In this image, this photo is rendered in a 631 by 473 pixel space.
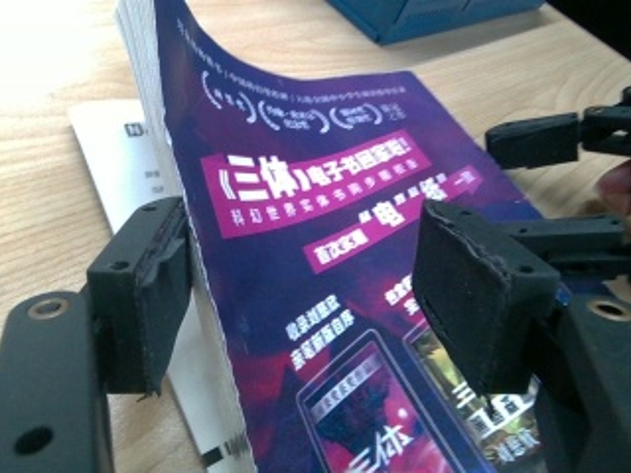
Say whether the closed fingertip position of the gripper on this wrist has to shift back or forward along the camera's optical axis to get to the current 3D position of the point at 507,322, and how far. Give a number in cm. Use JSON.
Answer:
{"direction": "back", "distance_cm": 3.5}

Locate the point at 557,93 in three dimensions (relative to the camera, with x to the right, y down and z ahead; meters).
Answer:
(0.171, -0.102, 0.321)

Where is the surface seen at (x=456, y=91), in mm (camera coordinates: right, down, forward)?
(86, -90, 272)

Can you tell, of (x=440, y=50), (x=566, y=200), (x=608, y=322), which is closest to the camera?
(x=608, y=322)

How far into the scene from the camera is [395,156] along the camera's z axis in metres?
0.20

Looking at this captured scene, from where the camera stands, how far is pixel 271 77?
0.19 metres

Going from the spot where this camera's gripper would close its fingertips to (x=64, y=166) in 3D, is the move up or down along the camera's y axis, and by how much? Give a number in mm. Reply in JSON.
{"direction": "up", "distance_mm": 20}

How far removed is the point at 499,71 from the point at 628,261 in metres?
0.20

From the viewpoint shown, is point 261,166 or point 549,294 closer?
point 549,294

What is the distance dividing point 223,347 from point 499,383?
5.5 centimetres

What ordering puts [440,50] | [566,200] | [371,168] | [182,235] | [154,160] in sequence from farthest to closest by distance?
[440,50] > [566,200] > [371,168] > [154,160] > [182,235]

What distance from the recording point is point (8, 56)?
0.527 ft

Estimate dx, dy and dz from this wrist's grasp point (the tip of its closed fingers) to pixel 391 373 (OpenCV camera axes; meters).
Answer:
(0.028, 0.046, 0.026)

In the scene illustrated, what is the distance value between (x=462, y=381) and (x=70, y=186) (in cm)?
14.5

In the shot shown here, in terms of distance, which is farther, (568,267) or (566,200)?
(566,200)

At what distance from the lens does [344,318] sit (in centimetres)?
13.7

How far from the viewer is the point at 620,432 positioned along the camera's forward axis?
50mm

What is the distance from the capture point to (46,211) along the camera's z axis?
0.428 ft

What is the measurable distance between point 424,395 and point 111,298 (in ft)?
0.33

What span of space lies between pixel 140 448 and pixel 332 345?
5.9 centimetres

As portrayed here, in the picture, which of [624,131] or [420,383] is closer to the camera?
[420,383]

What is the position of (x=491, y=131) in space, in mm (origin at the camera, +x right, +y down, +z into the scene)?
(87, -52, 220)

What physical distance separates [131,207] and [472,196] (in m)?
0.15

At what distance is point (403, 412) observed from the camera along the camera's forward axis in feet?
0.42

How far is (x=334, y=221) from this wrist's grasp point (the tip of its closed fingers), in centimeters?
5.4

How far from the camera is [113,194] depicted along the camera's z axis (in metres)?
0.14

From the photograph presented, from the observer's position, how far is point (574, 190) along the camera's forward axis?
25.2 centimetres
